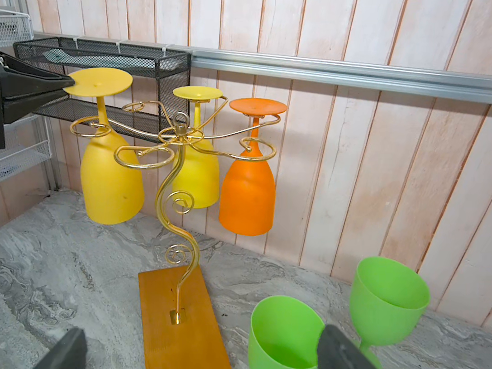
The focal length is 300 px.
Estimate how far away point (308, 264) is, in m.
0.662
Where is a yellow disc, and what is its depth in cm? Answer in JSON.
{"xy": [97, 81], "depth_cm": 33.0}
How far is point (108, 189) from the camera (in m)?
0.348
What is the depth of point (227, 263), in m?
0.645
